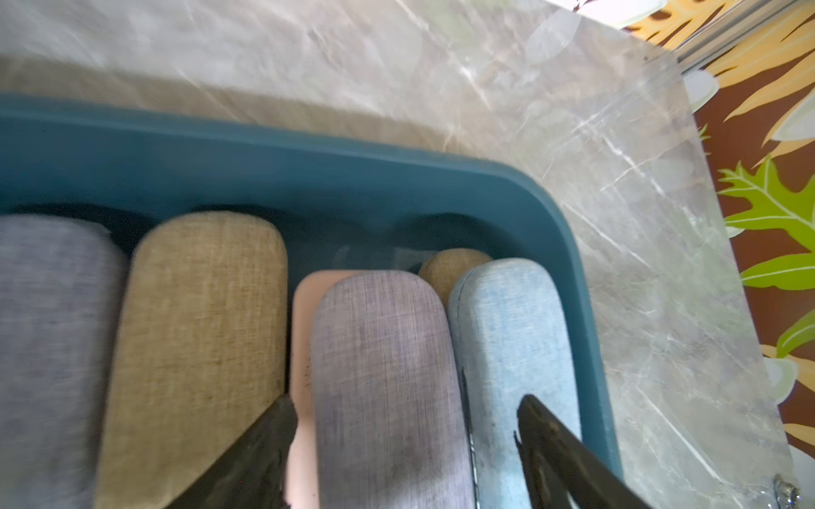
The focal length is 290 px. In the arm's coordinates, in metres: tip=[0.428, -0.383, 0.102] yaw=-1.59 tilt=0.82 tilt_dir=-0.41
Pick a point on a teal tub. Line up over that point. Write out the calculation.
Teal tub: pixel (366, 205)
Going straight down, the gripper lands at: (392, 404)
Error right in the image ≈ -0.005 m
Error up in the image ≈ 0.087 m
Image right, in the arm's axes = (cos(yaw), sin(yaw)) = (cos(-1.59), sin(-1.59)) = (-0.019, -1.000)
Image up, in the arm's axes = (-sin(yaw), cos(yaw)) = (1.000, -0.019)
Move = error right × image right + error up × image up = -0.005 × (-0.019, -1.000) + 0.087 × (1.000, -0.019) = (0.087, 0.003) m
Goal = tip + move = (0.428, -0.383) + (0.087, 0.003) = (0.515, -0.380) m
Length of the move = √(0.087² + 0.003²) = 0.087 m
Lined up already (within 0.02 m)? 0.087 ≥ 0.02, so no
